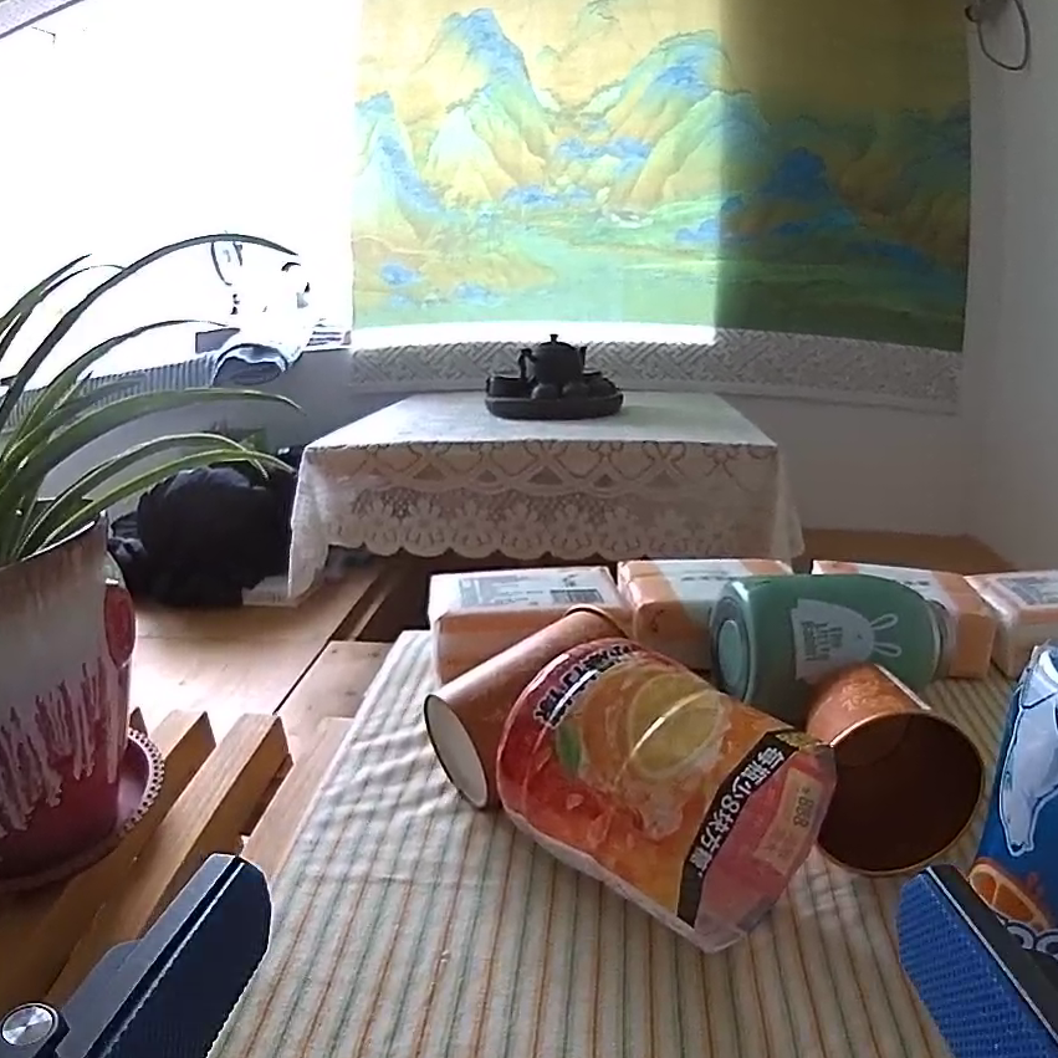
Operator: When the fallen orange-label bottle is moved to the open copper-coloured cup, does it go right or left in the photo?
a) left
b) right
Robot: b) right
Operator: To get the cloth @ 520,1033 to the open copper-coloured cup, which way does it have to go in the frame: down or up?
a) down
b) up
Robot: b) up
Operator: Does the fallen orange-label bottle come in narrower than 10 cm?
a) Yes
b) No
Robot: a) Yes
